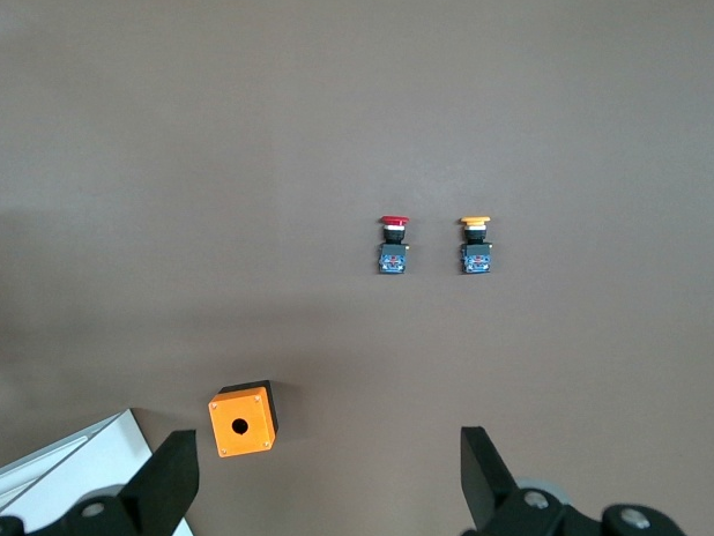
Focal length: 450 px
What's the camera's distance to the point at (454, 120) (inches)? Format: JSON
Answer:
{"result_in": 24.3}
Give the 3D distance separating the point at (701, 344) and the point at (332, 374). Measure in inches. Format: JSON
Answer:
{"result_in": 21.2}
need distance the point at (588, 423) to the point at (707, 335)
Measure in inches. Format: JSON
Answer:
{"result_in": 8.4}
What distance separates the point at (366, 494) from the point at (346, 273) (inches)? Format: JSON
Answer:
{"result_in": 13.2}
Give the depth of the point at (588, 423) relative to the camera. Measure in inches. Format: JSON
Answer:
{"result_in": 25.6}
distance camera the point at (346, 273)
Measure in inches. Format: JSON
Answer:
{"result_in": 25.0}
